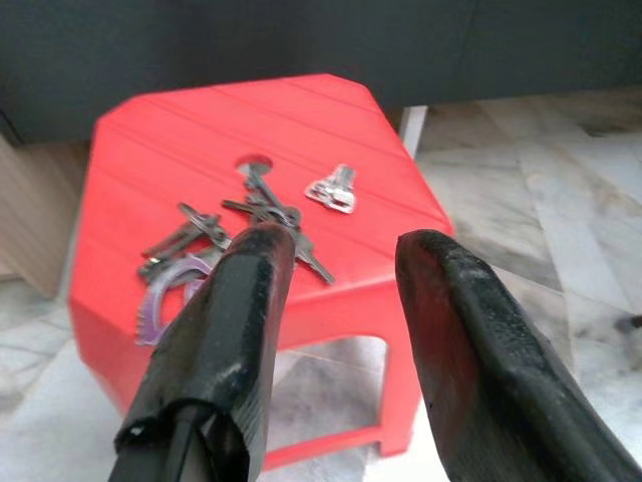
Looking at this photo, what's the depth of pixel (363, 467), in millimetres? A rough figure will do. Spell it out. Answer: Five hundred seventy-nine millimetres
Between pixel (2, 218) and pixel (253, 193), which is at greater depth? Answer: Pixel (2, 218)
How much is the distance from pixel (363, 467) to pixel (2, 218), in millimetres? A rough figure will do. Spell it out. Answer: Six hundred seventy-two millimetres
